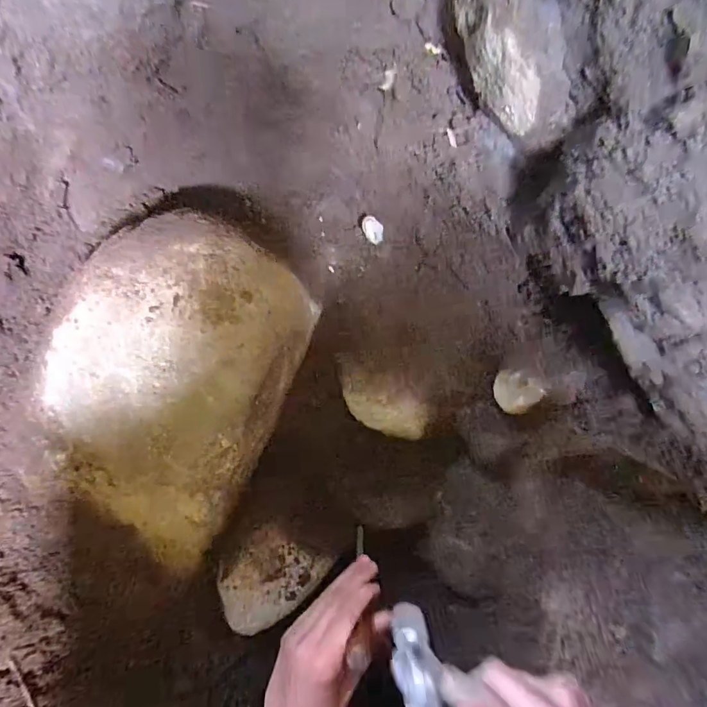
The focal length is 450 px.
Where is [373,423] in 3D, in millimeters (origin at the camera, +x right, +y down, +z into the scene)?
(21, 73, 461)

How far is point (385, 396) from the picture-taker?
450 mm

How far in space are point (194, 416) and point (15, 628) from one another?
26.6 cm

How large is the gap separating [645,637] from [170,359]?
0.540 metres

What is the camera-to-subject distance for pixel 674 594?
0.445 meters

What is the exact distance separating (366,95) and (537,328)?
0.284 m

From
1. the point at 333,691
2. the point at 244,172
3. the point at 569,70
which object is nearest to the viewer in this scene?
the point at 569,70

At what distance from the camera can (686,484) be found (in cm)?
42.1

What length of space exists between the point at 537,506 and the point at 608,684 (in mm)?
187

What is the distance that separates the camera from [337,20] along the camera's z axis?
39.9 centimetres

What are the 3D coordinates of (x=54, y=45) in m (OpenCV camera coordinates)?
(-0.231, -0.238, 0.344)

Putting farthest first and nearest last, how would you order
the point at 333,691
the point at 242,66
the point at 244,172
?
the point at 244,172
the point at 242,66
the point at 333,691

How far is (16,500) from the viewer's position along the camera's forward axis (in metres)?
0.444

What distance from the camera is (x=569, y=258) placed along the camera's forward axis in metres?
0.369

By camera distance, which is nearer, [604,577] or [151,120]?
[151,120]

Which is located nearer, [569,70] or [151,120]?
[569,70]

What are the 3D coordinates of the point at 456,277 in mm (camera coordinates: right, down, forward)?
(110, -81, 475)

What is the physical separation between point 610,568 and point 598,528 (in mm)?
41

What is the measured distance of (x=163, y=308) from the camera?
36.5 cm

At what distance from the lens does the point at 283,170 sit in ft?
1.582

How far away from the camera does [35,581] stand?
432 millimetres

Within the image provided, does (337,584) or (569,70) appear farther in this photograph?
(337,584)

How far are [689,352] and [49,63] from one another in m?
0.531
